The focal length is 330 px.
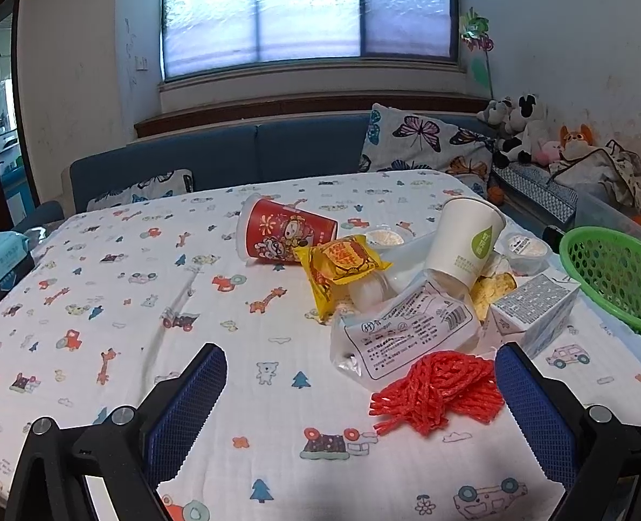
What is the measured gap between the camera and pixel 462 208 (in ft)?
1.00

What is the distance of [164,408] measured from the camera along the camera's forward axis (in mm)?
75

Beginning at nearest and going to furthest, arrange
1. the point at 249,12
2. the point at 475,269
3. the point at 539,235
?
the point at 475,269, the point at 539,235, the point at 249,12

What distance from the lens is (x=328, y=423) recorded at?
0.24 meters

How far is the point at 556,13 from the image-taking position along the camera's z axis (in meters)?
0.88

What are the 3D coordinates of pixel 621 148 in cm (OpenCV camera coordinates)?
(103.7, -39.5, 75.0)

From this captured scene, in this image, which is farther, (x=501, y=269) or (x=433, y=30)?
(x=433, y=30)

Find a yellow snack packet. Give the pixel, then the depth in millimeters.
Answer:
(339,271), 314 millimeters

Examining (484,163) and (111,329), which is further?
(484,163)

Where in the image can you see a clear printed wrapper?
(405, 332)

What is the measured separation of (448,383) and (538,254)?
26.0cm

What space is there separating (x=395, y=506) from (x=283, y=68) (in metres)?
2.18

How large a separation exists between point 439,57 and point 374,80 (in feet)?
1.80

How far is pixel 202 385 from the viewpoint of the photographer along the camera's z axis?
0.312 feet

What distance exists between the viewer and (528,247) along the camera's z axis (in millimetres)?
372

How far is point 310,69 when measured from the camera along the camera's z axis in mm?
1856

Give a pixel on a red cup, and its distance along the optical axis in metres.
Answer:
(286, 231), 0.400 metres

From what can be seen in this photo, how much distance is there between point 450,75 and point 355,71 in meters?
0.67

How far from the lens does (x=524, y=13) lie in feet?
3.56

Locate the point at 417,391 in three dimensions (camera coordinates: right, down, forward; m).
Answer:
(0.062, 0.087, 0.201)
